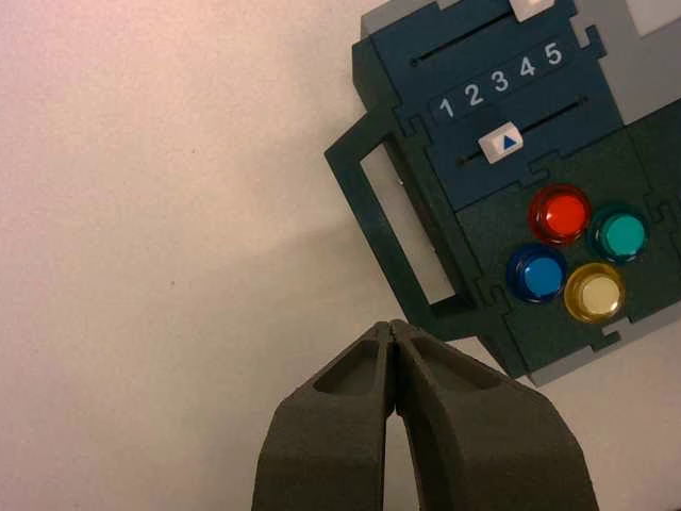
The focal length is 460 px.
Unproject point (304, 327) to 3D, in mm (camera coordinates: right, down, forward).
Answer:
(-25, 51, 329)

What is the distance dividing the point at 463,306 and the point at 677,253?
117 millimetres

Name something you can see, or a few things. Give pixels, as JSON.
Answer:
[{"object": "box handle", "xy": [395, 229]}]

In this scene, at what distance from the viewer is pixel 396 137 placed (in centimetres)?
23.3

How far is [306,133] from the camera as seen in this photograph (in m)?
0.307

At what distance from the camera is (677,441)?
0.339m

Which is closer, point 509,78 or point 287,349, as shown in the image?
point 509,78

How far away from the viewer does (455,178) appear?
0.233m

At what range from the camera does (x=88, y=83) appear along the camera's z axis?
30.3 cm

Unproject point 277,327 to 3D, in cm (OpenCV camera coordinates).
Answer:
(-4.4, 5.1, 33.0)

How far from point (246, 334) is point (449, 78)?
21.6cm

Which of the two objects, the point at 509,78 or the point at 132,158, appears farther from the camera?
the point at 132,158

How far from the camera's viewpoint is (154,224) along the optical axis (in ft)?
1.047

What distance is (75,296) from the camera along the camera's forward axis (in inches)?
12.93

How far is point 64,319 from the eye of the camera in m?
0.331

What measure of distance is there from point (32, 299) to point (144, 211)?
0.339 feet

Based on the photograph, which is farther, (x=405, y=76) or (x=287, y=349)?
(x=287, y=349)

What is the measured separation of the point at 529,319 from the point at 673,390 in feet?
0.598
